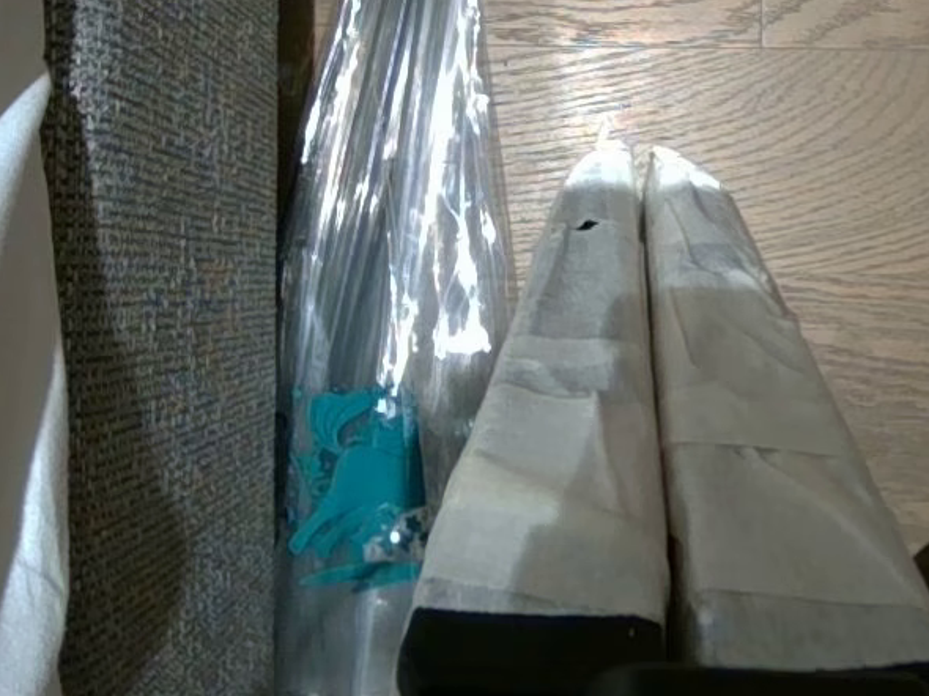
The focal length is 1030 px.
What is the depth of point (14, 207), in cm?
25.5
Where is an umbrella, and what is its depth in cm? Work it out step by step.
Location: (394, 259)
Edge pixels: (296, 191), (501, 195)
Size in the image = √((501 − 296)² + (195 − 191)²) = 205 px
Real size ≈ 11.0 cm
Depth = focal length × real size ÷ size in the image = 1030 × 11.0 ÷ 205 = 55.3 cm
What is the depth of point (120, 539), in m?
0.313
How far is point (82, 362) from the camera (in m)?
0.293
